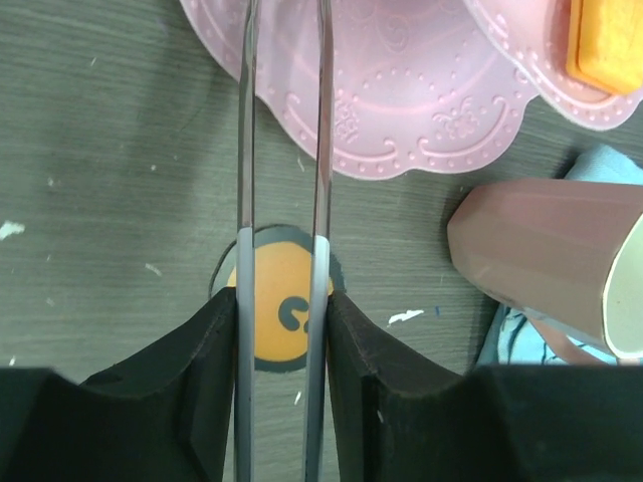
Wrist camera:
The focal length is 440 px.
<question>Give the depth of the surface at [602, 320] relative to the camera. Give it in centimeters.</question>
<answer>20.1cm.</answer>
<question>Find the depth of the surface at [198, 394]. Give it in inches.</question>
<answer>3.2in.</answer>
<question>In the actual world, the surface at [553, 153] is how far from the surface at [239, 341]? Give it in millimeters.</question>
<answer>294mm.</answer>
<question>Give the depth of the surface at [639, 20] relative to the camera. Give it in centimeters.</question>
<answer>15.8cm.</answer>
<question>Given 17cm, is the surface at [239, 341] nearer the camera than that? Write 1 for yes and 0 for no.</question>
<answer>1</answer>
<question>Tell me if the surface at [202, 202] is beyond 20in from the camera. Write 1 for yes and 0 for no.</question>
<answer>0</answer>
